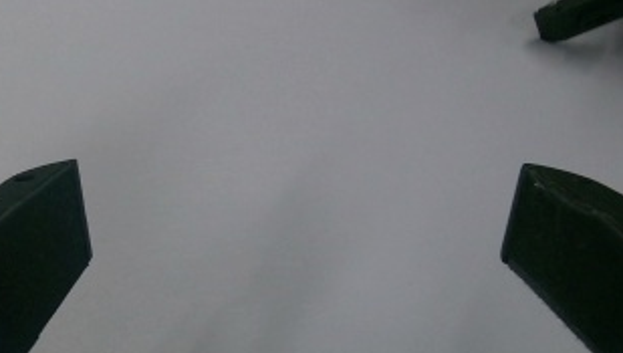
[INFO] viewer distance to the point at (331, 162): 0.209 meters
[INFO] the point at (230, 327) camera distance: 0.164 meters
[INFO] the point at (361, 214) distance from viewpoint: 0.198 meters
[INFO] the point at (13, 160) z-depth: 0.187 meters
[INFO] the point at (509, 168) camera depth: 0.222 meters
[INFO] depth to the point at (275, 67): 0.235 meters
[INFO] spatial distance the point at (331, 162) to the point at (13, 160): 0.147 meters
